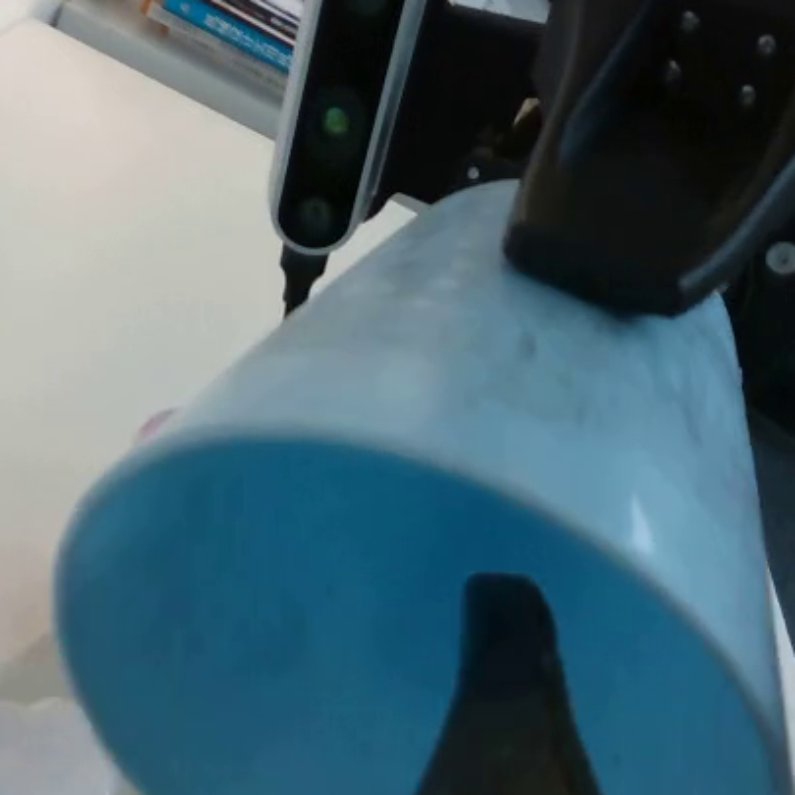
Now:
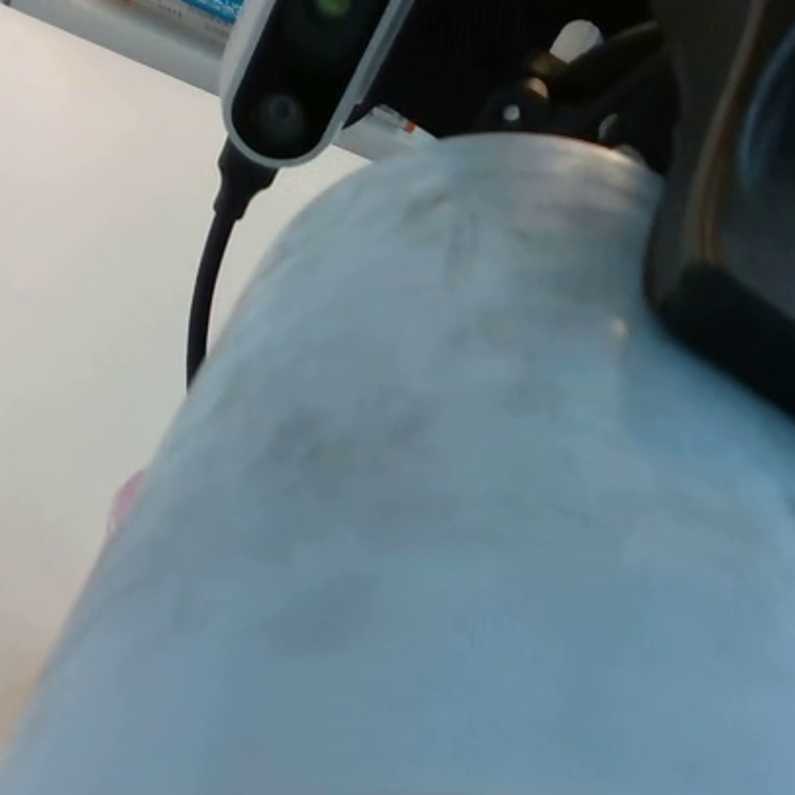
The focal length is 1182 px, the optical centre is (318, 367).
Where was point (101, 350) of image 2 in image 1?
[123, 339]
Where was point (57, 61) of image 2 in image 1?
[96, 83]
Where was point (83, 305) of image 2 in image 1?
[109, 298]
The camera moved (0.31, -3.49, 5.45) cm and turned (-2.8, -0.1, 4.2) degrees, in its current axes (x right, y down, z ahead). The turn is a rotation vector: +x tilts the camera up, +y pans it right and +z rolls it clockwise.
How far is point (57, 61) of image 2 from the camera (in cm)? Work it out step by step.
In image 1: (96, 83)
Lens distortion: small
Without the rotation = (96, 83) rotated by (2.8, 0.1, -4.2) degrees = (73, 39)
Shift in y = 39 - 61 = -22 px
Pixels from centre = 39 - 367 = -328 px
Depth = (focal length · move down - pixels from centre · move ahead) / shift = (1182 · (-3.49) - (-328) · 5.45) / (-22) = (-4125.18 - (-1787.6)) / (-22) = -2337.58 / (-22) = 106.3 cm
